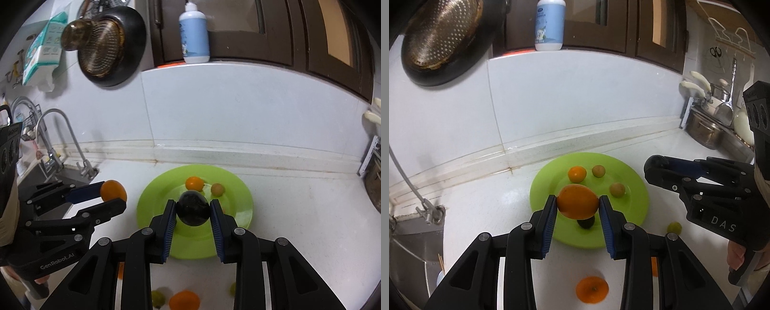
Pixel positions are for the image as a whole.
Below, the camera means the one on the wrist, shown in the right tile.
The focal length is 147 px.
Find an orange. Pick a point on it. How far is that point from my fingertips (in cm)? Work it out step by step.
Where the fingertips would meet: at (577, 199), depth ≈ 13.1 cm
Orange: at (578, 201), depth ≈ 10.7 cm
Forward = object depth - fingertip depth = 10.7 - 13.1 = -2.4 cm
Right of the fingertips ≈ 0.0 cm
Down from the fingertips ≈ -0.5 cm
Distance = √(forward² + right² + down²) = √((-2.4)² + 0.0² + (-0.5)²) = 2.5 cm
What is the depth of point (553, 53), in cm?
22.3
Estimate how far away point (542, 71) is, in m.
0.24
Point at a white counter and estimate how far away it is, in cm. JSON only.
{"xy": [489, 210], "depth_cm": 23.4}
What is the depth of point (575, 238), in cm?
19.4
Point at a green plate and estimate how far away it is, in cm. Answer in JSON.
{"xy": [636, 203], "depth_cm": 24.5}
